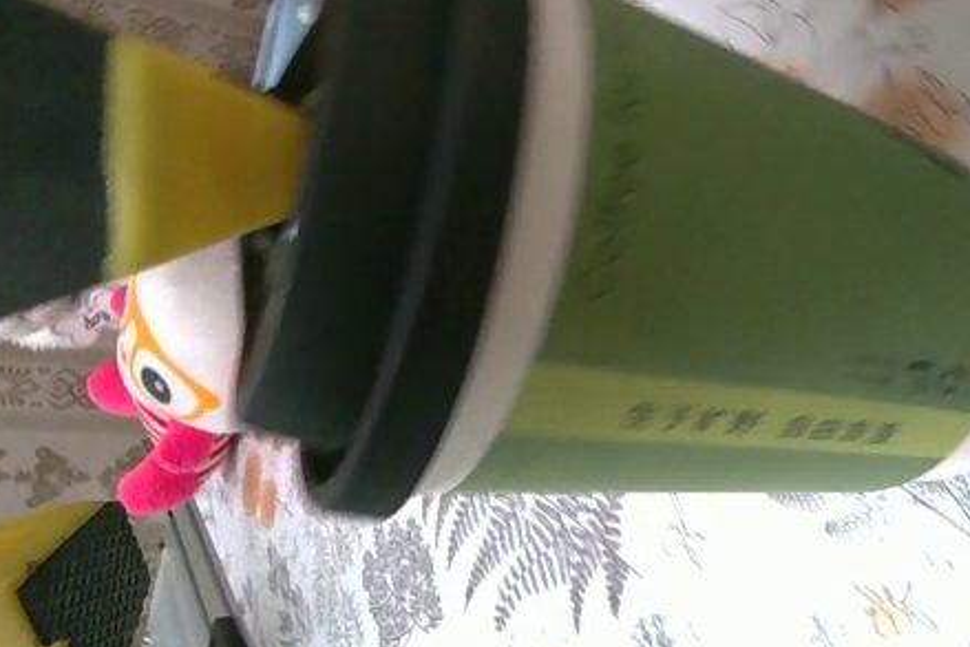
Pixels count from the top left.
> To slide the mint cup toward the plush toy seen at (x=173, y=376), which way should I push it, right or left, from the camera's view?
left
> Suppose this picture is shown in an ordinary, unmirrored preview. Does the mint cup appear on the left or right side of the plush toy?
right
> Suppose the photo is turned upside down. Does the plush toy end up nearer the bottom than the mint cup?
no
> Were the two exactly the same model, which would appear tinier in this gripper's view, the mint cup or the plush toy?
the plush toy
